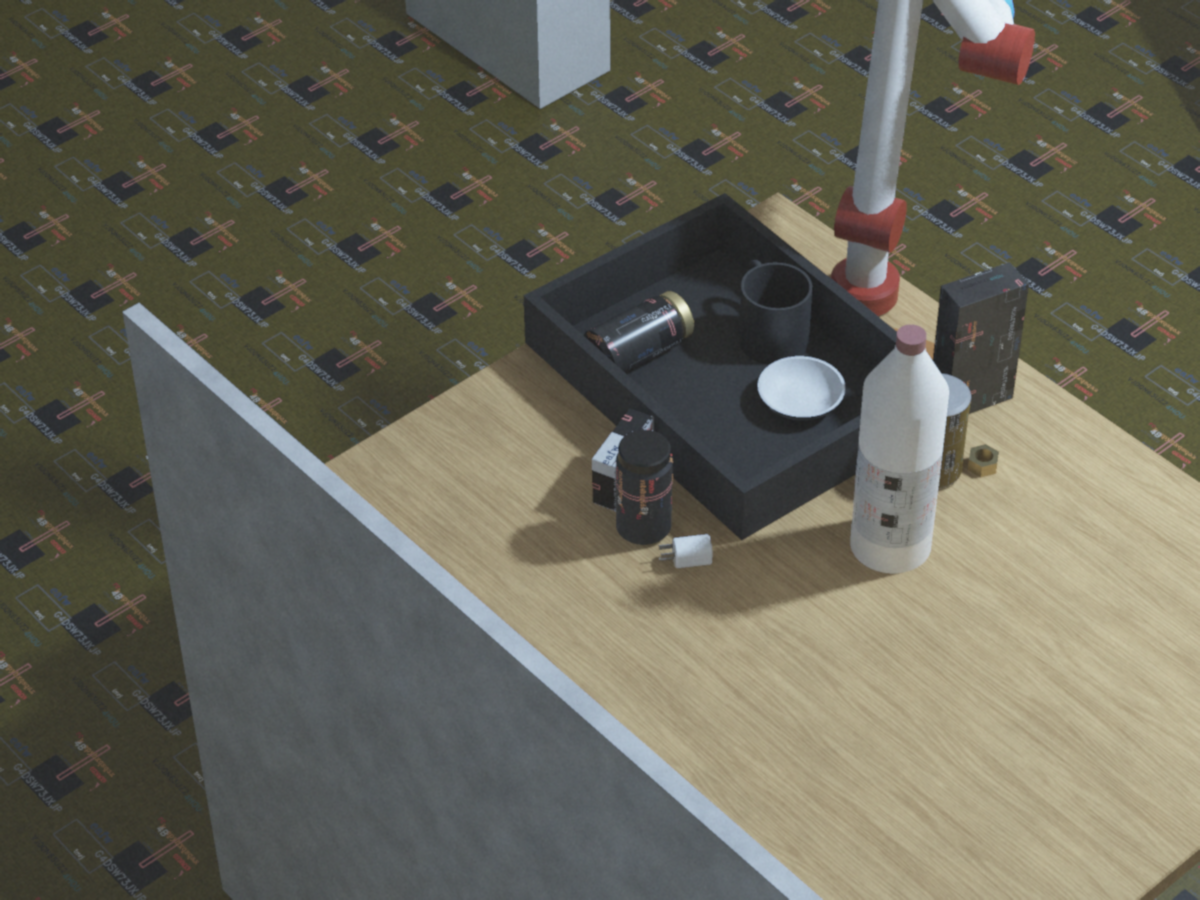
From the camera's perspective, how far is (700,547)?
9.777ft

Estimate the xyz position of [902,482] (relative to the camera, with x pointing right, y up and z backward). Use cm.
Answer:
(31.6, -3.4, -289.1)

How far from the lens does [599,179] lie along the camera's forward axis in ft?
14.55

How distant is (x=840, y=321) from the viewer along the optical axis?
321.4 cm

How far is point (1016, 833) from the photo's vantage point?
274.6 centimetres

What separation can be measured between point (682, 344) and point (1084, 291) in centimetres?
119.3

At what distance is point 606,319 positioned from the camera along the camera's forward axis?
327.4 cm

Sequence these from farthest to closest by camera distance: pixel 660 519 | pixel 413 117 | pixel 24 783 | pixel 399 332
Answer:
pixel 413 117, pixel 399 332, pixel 24 783, pixel 660 519

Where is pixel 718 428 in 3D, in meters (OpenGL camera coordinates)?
(0.134, 0.024, -3.144)

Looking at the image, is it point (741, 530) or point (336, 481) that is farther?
point (741, 530)

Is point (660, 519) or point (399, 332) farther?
point (399, 332)

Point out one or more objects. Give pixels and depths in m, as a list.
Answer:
- box [982, 332]: 3.073 m
- bowl [801, 388]: 3.184 m

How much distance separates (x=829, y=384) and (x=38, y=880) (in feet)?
3.89

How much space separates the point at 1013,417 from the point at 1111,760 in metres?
0.50

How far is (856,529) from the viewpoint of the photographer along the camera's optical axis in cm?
298.2

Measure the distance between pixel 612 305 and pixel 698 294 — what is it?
10.4 centimetres

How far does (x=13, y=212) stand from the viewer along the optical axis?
438.5 centimetres

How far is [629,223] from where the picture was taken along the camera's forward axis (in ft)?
14.30
